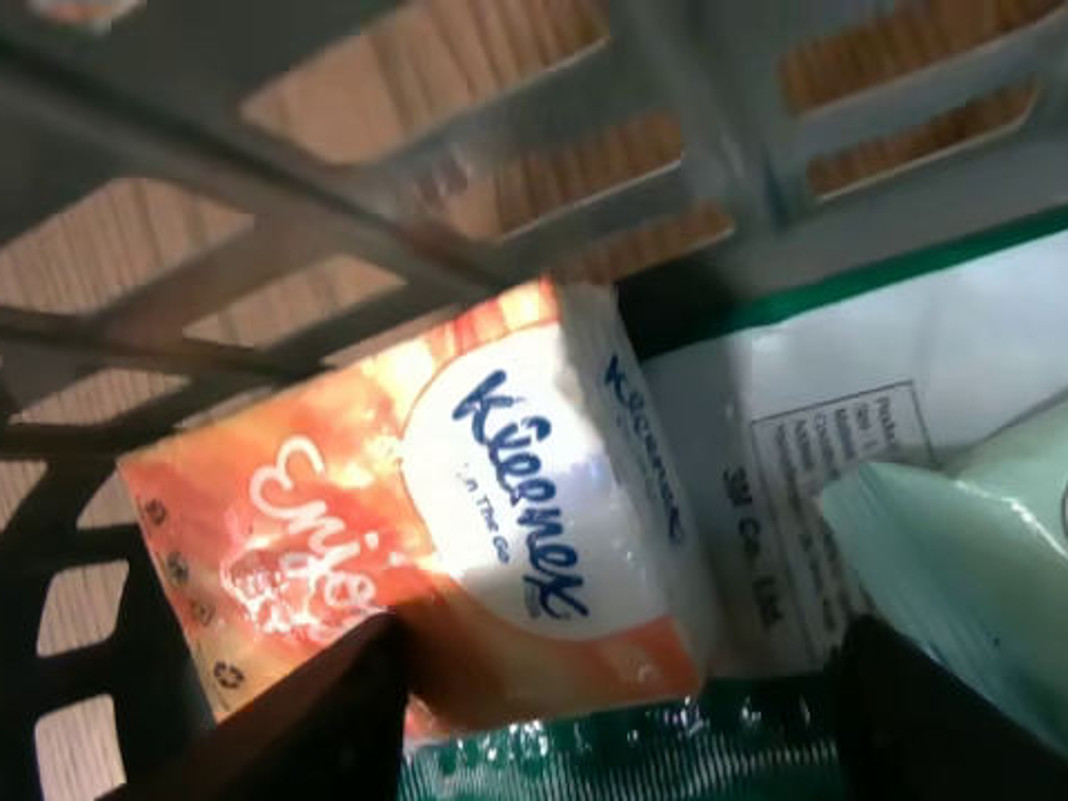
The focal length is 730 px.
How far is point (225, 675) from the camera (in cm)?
9.6
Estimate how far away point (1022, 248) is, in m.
0.09
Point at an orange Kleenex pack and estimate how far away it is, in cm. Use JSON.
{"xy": [443, 490], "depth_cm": 8.3}
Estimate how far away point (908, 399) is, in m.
0.10
